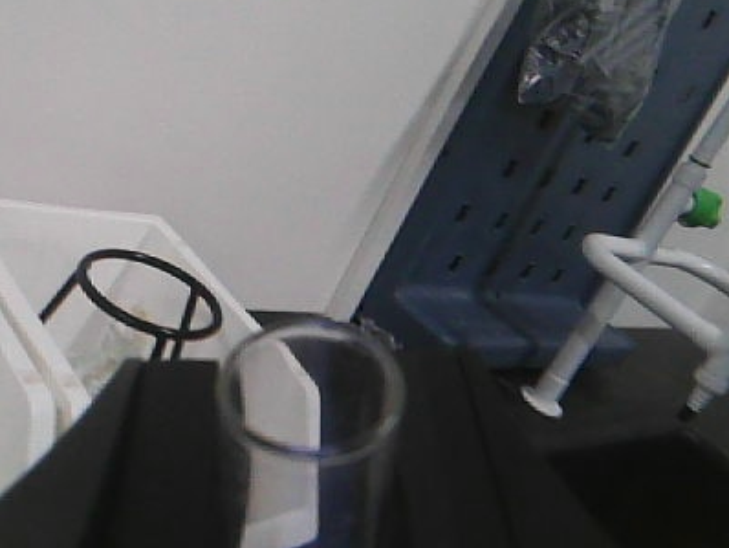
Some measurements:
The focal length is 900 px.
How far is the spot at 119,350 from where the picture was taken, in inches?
18.4
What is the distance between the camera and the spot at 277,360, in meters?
0.112
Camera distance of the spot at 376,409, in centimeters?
10.0
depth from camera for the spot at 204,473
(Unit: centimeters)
9.0
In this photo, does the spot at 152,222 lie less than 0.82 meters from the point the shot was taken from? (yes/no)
Yes.
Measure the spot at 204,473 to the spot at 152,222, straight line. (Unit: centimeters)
51.2
